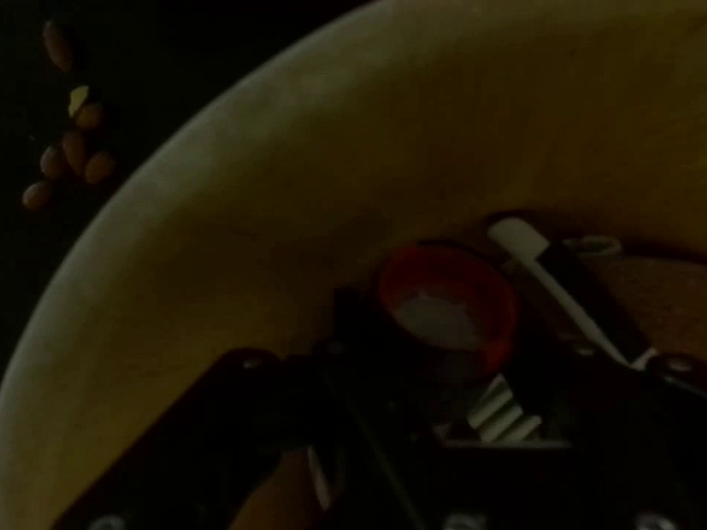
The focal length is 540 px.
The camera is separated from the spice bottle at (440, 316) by 0.155m.
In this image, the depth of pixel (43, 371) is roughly 0.112m.
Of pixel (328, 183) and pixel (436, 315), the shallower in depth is pixel (328, 183).
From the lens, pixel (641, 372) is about 0.128m away.
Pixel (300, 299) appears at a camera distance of 0.172m.
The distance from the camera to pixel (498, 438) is 0.188m.
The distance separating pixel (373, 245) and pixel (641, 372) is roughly 0.082m.
